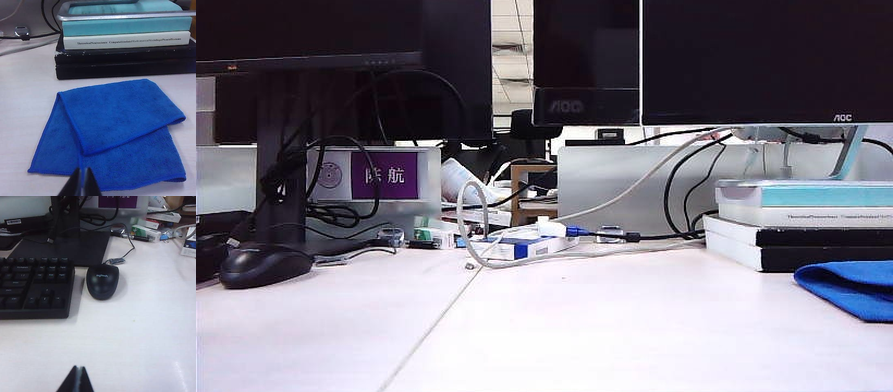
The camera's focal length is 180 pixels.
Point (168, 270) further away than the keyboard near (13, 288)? Yes
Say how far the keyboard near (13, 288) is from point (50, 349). My estimate is 12.4 cm.
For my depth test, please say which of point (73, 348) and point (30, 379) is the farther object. Point (73, 348) is more distant.
